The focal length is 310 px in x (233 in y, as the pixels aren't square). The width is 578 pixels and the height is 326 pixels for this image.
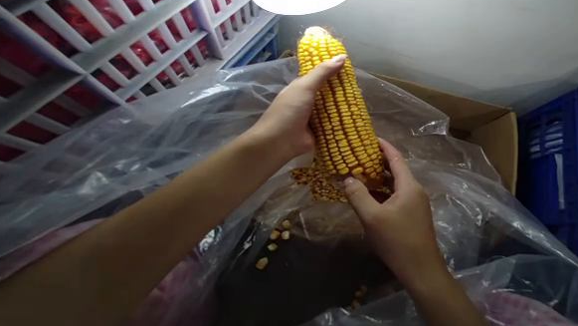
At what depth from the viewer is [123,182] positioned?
0.28 m

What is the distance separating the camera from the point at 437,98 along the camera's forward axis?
51.0 cm

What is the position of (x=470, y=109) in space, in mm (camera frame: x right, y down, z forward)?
(328, -115, 517)

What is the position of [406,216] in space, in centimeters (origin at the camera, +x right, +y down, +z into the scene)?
(8.6, 5.5, 24.5)

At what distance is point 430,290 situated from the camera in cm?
23.5

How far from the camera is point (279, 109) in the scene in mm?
257

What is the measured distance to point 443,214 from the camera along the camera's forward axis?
1.455ft

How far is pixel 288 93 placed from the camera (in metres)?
0.26

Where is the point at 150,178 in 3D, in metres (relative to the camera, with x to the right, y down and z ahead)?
(-0.098, 0.010, 0.294)

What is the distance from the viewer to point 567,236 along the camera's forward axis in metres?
0.37

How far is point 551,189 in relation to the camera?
42.2 centimetres

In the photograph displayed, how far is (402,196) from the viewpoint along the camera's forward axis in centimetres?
25.2
